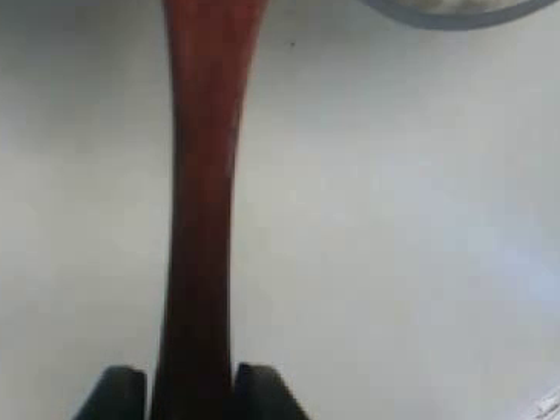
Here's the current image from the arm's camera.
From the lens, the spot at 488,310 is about 41.1 centimetres away.
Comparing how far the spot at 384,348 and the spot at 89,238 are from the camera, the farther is the spot at 384,348.
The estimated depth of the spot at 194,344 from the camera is 10.1 centimetres.
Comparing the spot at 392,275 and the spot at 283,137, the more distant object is the spot at 392,275.
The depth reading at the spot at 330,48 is 23.9 centimetres.
